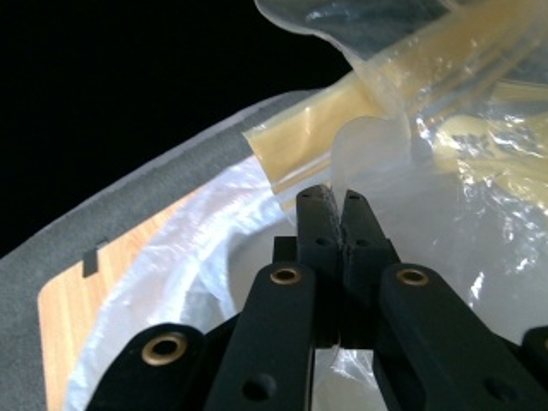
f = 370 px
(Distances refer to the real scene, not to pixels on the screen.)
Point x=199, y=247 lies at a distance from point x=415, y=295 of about 11.6 centimeters.
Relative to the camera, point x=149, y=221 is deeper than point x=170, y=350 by 49.3 centimeters.
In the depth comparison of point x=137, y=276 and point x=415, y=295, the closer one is point x=415, y=295.
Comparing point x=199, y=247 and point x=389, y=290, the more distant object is point x=199, y=247.
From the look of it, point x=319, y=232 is 8.7 centimeters from the camera.
